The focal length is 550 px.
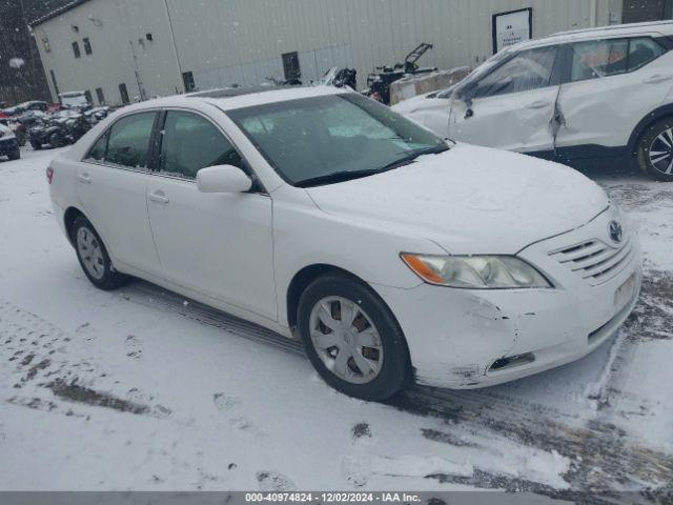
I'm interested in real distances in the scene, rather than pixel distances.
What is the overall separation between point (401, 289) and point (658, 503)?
1.31 meters

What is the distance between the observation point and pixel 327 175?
10.3 ft

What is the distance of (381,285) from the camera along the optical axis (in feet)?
8.50

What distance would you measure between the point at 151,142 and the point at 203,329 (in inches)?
55.5

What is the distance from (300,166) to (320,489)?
1.74 meters

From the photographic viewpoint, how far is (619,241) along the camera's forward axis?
284cm

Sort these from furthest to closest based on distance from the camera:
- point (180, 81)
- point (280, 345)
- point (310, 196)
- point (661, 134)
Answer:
1. point (180, 81)
2. point (661, 134)
3. point (280, 345)
4. point (310, 196)

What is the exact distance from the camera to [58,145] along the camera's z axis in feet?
61.2

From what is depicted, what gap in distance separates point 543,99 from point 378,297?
450cm

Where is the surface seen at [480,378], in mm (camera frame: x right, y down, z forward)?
(666, 583, 2541)

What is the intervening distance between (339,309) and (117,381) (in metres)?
1.58

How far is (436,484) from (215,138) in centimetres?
238

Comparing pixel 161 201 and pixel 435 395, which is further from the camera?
pixel 161 201

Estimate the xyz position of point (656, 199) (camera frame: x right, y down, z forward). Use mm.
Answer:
(3200, -531, 5473)

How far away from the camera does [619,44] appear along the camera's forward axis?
5895 mm

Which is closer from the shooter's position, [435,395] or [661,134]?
[435,395]

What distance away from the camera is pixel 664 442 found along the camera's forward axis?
2412mm

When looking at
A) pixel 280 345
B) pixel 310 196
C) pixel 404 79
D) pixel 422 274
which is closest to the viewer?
pixel 422 274

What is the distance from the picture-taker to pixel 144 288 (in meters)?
4.92

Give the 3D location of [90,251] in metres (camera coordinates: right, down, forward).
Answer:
(-2.18, 0.00, 4.86)

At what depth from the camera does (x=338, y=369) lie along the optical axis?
299 centimetres

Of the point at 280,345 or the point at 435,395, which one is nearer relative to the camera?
the point at 435,395

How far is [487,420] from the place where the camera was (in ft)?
8.93
